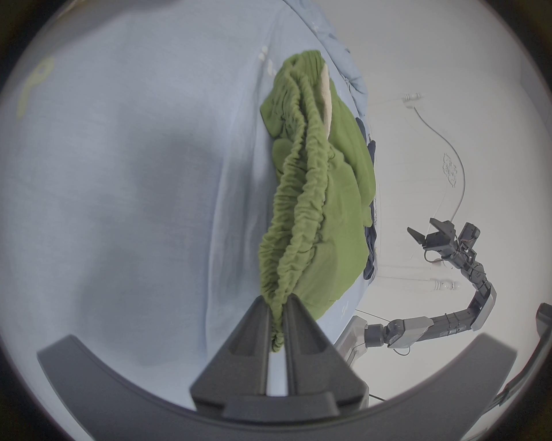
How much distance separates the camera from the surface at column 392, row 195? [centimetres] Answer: Approx. 80.5 centimetres.
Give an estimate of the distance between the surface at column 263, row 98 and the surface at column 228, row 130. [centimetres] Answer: Approx. 5.6 centimetres.
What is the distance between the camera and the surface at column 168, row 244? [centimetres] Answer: Approx. 6.2 centimetres.
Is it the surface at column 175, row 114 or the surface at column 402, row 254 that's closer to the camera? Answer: The surface at column 175, row 114.
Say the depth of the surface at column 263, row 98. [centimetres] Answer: Approx. 10.7 centimetres.
